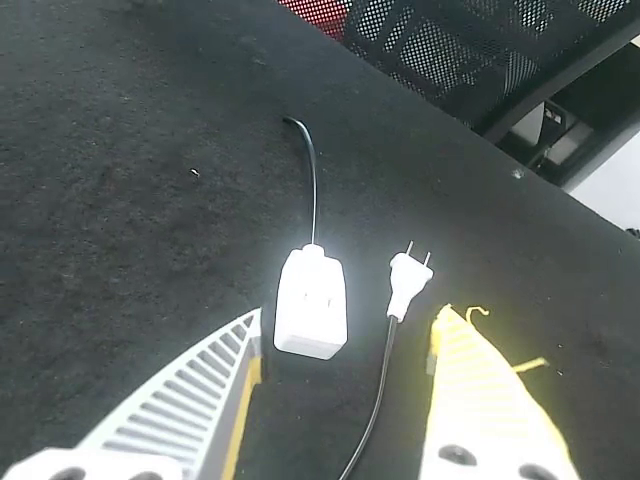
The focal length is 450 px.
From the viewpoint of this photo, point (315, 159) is 30.7cm away.
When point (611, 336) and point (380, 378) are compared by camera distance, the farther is point (611, 336).
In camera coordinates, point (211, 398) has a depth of 9.2cm.
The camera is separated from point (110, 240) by 21.6cm.
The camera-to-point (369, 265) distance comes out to 26.6cm.
